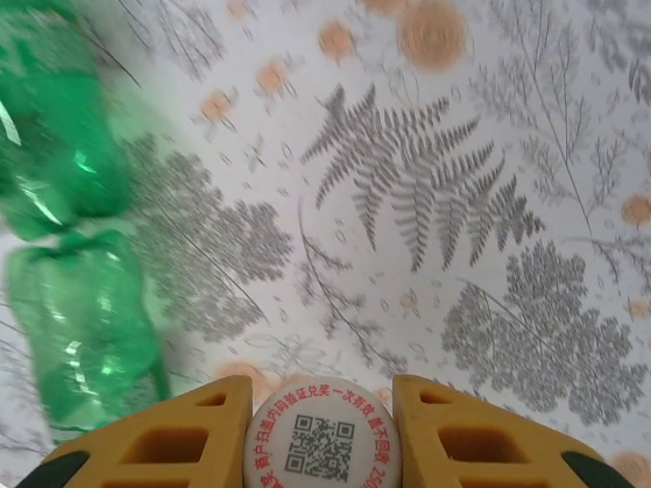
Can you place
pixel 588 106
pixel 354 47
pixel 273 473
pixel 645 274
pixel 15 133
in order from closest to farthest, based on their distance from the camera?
pixel 273 473 < pixel 15 133 < pixel 354 47 < pixel 588 106 < pixel 645 274

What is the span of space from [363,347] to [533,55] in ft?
0.677

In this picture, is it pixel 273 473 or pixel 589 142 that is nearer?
pixel 273 473

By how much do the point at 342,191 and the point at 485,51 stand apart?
0.118 metres

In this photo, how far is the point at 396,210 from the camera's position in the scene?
27.9cm

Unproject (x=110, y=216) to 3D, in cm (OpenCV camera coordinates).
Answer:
(-10.6, -1.4, 22.2)

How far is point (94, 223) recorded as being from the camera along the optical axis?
0.721 feet

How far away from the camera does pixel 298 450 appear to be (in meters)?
0.077

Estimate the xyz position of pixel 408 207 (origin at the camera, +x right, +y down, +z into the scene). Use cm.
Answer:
(5.0, -2.2, 28.0)

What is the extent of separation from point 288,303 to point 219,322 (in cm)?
4.3

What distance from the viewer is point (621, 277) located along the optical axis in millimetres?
304

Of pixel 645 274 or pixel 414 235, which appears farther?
pixel 645 274

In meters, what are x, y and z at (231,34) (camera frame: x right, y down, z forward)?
(-0.053, -0.117, 0.251)

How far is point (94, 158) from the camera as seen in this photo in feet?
0.695

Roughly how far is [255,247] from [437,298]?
0.118m

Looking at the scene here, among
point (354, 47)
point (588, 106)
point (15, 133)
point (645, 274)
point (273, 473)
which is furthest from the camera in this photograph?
point (645, 274)

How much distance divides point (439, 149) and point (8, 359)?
284 mm

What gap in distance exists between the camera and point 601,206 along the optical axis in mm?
294

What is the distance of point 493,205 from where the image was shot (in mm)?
286

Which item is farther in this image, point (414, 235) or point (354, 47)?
point (414, 235)

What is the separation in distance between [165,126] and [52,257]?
0.307 feet

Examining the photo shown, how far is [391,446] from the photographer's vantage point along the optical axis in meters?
0.077

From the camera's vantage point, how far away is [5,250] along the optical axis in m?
0.256
